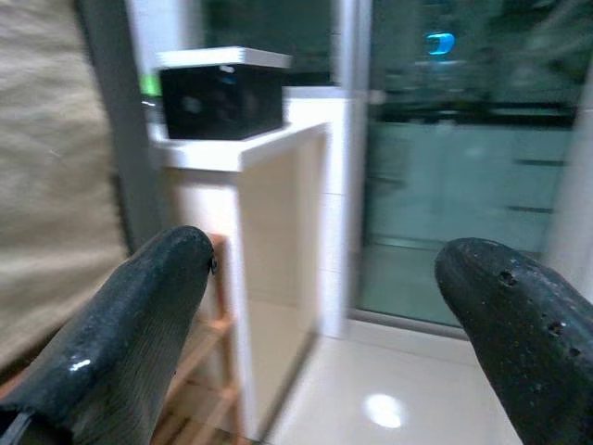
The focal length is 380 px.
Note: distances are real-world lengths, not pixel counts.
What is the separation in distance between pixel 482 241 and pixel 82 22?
44.1cm

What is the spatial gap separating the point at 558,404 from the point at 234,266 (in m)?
0.653

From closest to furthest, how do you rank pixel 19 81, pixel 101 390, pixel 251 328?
pixel 101 390, pixel 19 81, pixel 251 328

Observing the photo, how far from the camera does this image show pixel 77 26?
1.223ft

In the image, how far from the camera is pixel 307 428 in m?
0.933

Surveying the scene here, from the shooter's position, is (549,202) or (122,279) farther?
(549,202)

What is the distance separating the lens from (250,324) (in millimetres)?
751

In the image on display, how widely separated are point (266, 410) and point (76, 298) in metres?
0.615

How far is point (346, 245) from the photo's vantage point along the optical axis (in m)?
1.097

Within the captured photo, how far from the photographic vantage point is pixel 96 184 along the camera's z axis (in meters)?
0.409

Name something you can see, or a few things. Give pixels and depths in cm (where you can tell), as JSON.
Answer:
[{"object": "white counter", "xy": [241, 154], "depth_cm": 62.6}, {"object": "black box", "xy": [220, 101]}]

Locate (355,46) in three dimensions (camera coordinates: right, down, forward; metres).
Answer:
(0.155, -0.470, 1.026)

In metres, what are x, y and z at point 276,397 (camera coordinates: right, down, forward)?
(-0.055, 0.439, 0.911)

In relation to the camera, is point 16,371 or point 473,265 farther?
point 16,371

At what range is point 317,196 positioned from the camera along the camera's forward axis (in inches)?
40.22

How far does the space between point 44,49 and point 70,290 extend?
9.38 inches

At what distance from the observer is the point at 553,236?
1.063 m

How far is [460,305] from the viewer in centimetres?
8.9
